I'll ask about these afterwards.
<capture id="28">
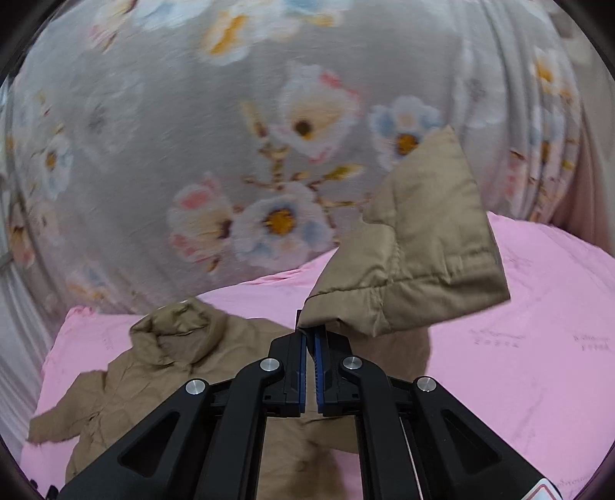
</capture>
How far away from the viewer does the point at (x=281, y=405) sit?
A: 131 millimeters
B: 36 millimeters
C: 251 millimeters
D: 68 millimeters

D

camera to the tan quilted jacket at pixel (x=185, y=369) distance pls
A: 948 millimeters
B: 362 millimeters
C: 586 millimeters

B

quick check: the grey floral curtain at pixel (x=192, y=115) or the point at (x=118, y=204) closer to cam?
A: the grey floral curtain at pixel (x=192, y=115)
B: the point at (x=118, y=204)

A

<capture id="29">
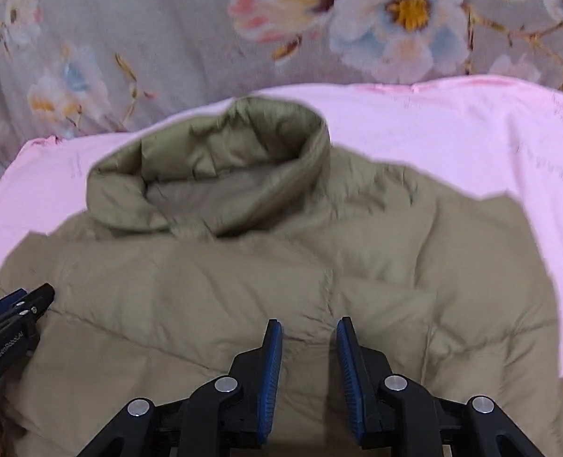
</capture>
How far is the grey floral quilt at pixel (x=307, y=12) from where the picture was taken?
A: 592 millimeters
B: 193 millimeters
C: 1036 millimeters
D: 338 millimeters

D

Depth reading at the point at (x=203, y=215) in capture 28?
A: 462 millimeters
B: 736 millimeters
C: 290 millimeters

A

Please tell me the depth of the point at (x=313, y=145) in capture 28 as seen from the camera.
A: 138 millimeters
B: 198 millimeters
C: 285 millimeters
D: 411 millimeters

D

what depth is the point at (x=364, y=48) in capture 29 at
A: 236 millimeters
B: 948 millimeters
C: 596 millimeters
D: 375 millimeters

D

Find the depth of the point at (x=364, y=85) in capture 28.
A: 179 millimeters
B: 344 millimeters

B

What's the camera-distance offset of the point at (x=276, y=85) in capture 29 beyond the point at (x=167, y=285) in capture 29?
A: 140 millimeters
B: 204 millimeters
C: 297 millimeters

C

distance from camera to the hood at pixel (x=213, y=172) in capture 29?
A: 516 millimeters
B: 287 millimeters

B

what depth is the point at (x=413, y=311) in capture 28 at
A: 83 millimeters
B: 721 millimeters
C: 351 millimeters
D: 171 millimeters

A

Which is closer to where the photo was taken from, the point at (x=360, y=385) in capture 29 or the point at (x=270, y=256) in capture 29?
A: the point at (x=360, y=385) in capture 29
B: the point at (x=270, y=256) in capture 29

A

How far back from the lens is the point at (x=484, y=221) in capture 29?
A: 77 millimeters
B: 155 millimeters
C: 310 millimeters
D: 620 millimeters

B

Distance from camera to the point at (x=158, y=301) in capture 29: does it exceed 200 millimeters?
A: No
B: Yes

A

